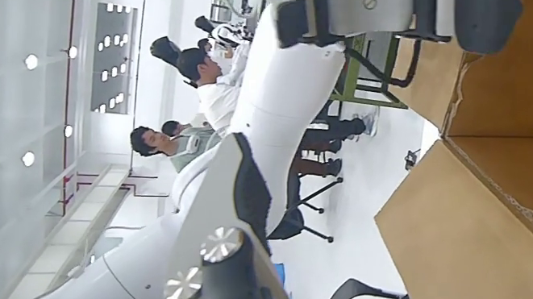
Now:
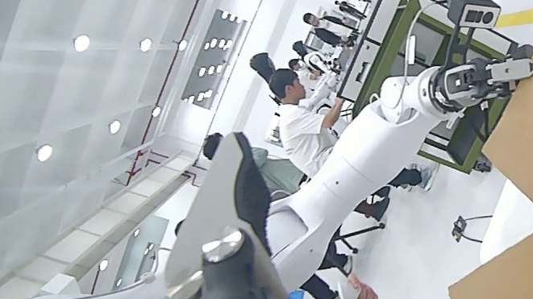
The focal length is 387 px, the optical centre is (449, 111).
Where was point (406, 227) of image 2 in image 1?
[363, 175]
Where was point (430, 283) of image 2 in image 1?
hidden
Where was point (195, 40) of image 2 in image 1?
[85, 43]
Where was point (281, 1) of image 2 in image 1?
out of view
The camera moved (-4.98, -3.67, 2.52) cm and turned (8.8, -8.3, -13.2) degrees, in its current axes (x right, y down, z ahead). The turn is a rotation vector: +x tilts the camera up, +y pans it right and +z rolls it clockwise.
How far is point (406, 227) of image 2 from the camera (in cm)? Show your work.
In image 1: (363, 175)
Lens distortion: small
With the camera's turn undone = (363, 175) rotated by (-8.8, 8.3, 13.2) degrees = (399, 220)
Shift in x = 399 - 406 = -7 px, too small to triangulate
Estimated depth ≈ 283.2 cm
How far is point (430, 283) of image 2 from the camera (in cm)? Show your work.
In image 1: hidden, so can't triangulate
Estimated depth ≈ 220.6 cm
